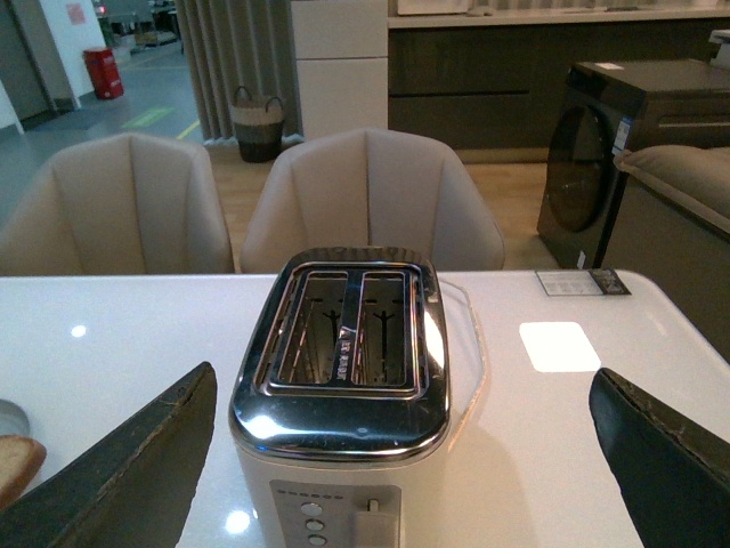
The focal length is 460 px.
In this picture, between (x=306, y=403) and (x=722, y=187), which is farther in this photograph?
(x=722, y=187)

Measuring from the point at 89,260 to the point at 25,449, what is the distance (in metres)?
0.652

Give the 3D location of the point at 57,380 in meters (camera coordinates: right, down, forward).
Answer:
(-0.400, 0.133, 0.586)

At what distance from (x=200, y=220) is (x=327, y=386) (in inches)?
27.03

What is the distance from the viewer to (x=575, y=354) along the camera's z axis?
613 millimetres

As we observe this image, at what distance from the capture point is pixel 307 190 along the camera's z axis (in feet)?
2.953

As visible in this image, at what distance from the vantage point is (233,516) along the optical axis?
1.420 feet

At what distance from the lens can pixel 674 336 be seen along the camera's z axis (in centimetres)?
64.5

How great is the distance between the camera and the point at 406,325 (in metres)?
0.371

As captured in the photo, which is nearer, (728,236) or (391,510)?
(391,510)

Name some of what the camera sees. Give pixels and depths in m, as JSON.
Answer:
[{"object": "bread", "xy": [17, 462], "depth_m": 0.419}, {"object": "silver two-slot toaster", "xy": [343, 389], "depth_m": 0.307}]

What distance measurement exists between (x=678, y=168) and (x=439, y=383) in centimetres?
139.1

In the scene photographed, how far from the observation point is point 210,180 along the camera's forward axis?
0.918 m

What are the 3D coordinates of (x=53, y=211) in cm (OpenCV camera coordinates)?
(-64.3, -13.8, 92.7)

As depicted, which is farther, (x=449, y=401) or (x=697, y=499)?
(x=449, y=401)

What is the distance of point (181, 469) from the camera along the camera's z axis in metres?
0.084

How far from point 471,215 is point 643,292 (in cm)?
31.8

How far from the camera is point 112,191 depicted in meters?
0.959
